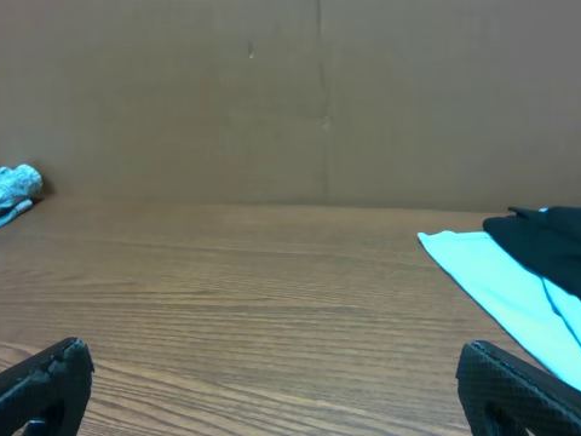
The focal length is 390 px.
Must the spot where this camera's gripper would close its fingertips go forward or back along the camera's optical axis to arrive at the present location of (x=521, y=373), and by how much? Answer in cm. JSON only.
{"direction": "back", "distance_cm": 2.0}

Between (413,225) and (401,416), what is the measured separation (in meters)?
0.319

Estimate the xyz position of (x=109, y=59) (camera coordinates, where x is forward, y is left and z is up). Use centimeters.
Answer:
(60.5, 28.7, 25.0)

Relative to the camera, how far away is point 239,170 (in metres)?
0.654

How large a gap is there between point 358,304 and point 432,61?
337 millimetres

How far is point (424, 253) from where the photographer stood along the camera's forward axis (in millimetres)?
494

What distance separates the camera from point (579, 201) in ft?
1.868

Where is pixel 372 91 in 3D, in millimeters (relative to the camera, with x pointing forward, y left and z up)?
(555, -114, 178)

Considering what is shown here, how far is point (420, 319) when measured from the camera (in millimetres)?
385

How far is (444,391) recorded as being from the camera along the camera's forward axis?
12.12 inches

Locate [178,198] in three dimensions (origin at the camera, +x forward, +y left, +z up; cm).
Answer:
(70.8, 20.5, 3.6)

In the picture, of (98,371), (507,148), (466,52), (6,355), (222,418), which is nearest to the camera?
(222,418)

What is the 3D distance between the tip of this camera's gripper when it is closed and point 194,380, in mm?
268

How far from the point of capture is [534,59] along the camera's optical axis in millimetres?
500

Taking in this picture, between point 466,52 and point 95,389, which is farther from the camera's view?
point 466,52

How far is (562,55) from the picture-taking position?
1.615 feet

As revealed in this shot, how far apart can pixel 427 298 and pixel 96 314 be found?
354 millimetres

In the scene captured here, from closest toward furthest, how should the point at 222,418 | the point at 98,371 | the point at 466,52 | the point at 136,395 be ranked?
the point at 222,418 < the point at 136,395 < the point at 98,371 < the point at 466,52

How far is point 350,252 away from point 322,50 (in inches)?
10.99

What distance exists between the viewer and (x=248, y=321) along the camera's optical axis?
0.396m

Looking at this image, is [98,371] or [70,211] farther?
[70,211]

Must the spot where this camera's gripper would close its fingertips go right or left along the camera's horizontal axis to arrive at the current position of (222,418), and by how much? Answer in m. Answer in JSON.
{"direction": "left", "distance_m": 0.048}

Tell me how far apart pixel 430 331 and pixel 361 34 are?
1.258ft

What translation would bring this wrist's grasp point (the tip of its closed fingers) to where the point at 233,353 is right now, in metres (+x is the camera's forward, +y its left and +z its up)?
(0.262, 0.048, -0.089)

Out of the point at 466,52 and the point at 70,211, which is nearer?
the point at 466,52

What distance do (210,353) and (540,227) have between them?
0.422 meters

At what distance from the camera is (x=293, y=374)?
330mm
